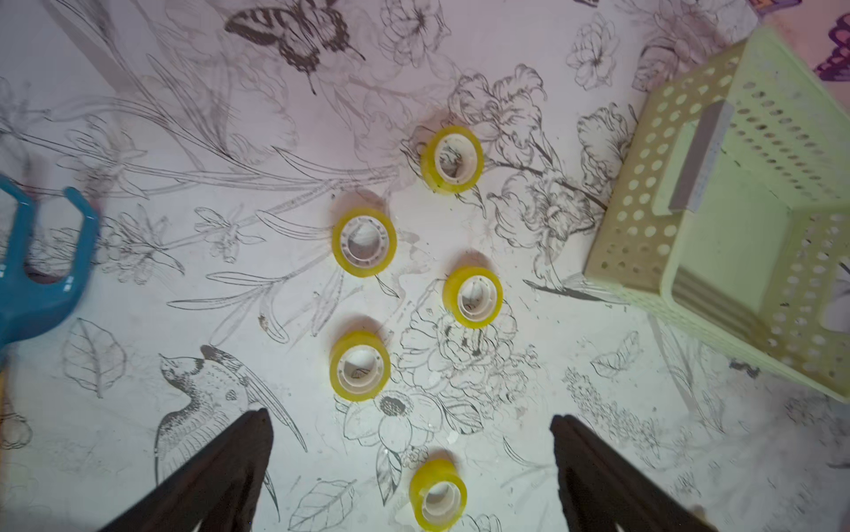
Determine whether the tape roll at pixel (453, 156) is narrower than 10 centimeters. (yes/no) Yes
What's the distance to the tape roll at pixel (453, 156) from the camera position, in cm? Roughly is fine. 25
